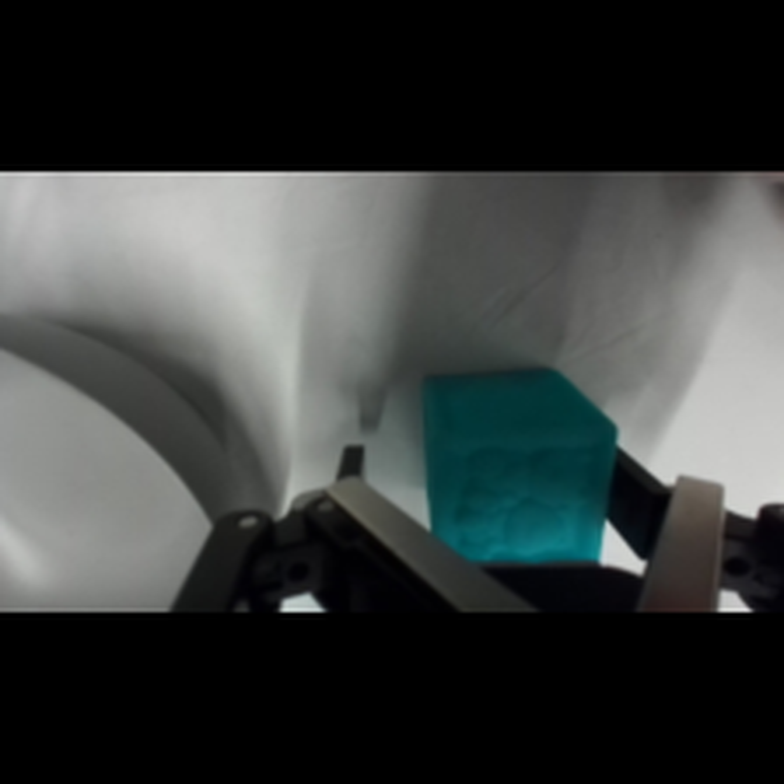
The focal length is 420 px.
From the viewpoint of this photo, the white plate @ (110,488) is 18.4 centimeters away.
